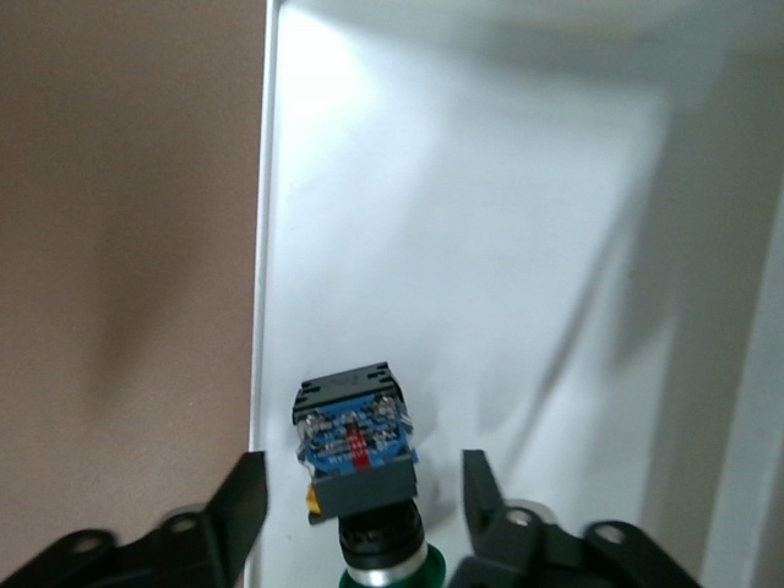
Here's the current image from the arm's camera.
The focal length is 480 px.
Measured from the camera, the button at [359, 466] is 151 millimeters away.
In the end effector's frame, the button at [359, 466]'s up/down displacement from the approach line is 7 millimeters up.
